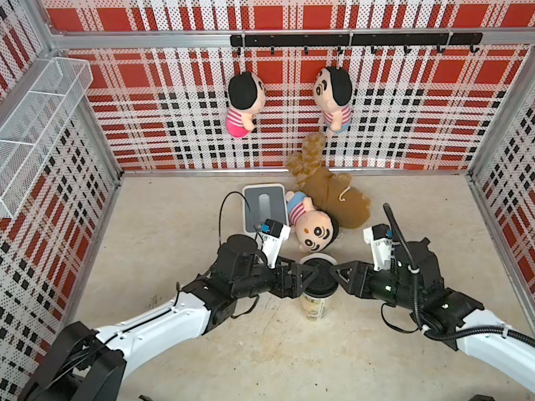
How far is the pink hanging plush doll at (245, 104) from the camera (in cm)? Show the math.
Physical size ≈ 16.8 cm
Edges: (245, 71), (245, 137)
Size in pixels = 137 - 71 = 66 px
Focal length ≈ 380 px
Distance = focal length × physical size / size in pixels = 380 × 16.8 / 66 = 96.7 cm
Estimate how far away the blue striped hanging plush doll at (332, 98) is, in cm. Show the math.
Physical size ≈ 16.1 cm
Edges: (332, 66), (332, 131)
Size in pixels = 131 - 66 = 65 px
Distance = focal length × physical size / size in pixels = 380 × 16.1 / 65 = 94.1 cm
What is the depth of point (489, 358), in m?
0.542
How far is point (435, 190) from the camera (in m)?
1.208
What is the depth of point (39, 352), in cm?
88.6
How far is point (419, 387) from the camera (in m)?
0.826
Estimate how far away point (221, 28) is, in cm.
91.4
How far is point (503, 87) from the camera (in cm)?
104.7
